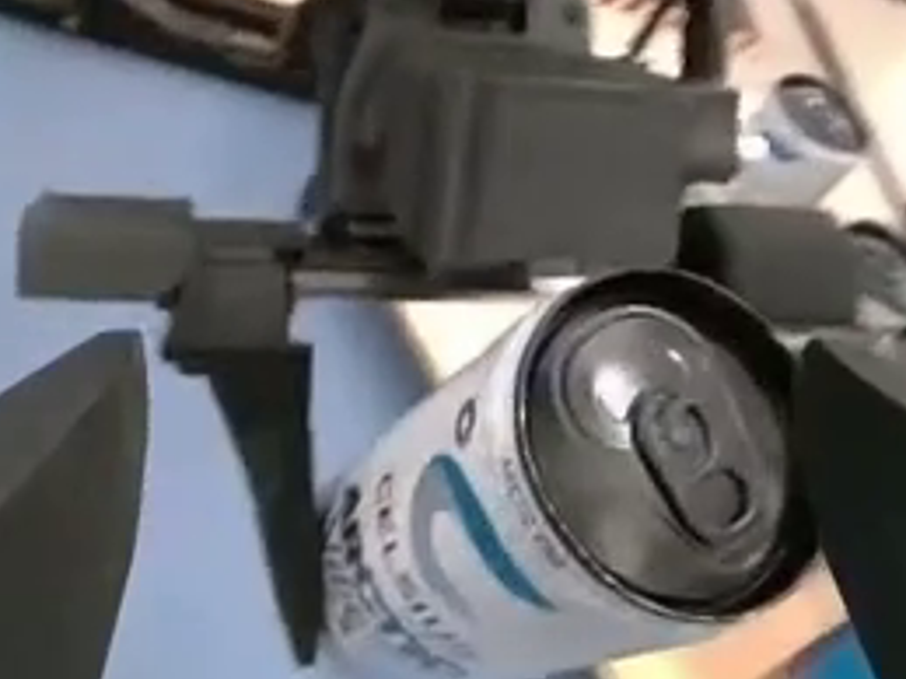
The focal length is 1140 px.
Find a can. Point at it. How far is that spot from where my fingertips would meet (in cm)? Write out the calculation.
Where the fingertips would meet: pixel (506, 389), depth ≈ 10.9 cm
Can: pixel (568, 519), depth ≈ 15.9 cm
Ahead = object depth − fingertip depth = 15.9 − 10.9 = 5.0 cm
Right of the fingertips ≈ 1.4 cm
Down from the fingertips ≈ 2.7 cm
Total distance = √(ahead² + right² + down²) = √(5.0² + 1.4² + 2.7²) = 5.9 cm
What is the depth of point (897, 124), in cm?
285.0
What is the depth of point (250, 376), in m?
0.227
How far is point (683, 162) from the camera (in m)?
0.199
